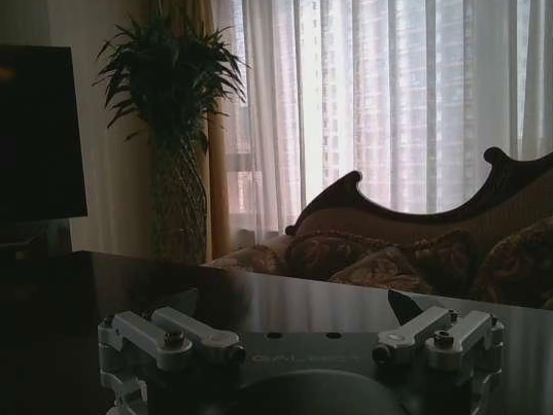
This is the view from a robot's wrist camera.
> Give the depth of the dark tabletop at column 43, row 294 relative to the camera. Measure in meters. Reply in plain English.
By my estimate, the dark tabletop at column 43, row 294 is 0.56 m from the camera.
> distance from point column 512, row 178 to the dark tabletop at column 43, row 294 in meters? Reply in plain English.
The distance of point column 512, row 178 from the dark tabletop at column 43, row 294 is about 1.53 m.
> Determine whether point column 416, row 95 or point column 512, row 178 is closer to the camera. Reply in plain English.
In the depth comparison of point column 416, row 95 and point column 512, row 178, the closer one is point column 512, row 178.
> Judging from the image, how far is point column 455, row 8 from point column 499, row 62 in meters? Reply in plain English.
The vector from point column 455, row 8 to point column 499, row 62 has a length of 0.35 m.
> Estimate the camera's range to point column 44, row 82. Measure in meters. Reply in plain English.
Seen from the camera, point column 44, row 82 lies at a depth of 2.15 m.
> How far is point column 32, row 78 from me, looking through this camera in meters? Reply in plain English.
The estimated depth of point column 32, row 78 from the camera is 2.12 m.
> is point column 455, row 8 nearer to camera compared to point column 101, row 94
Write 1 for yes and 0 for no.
1
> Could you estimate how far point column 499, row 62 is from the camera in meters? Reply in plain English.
The distance from the camera to point column 499, row 62 is 1.95 m.
